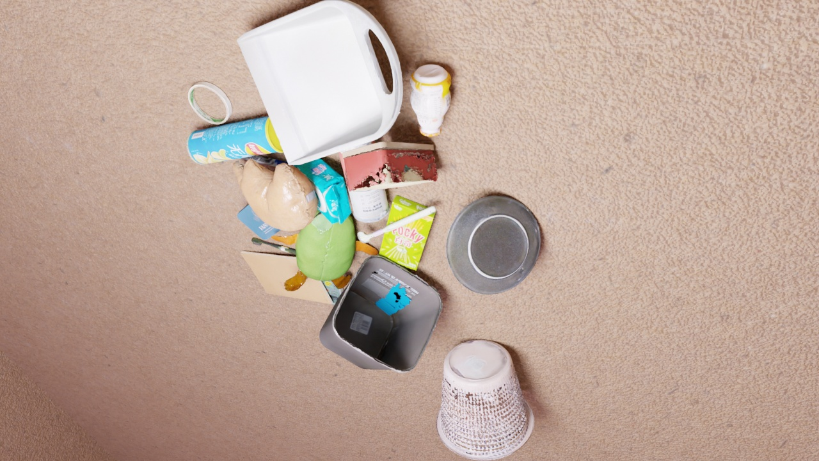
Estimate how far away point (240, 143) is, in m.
1.077
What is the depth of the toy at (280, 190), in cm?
109.5
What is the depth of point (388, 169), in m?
0.922
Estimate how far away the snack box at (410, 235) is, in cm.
116.4
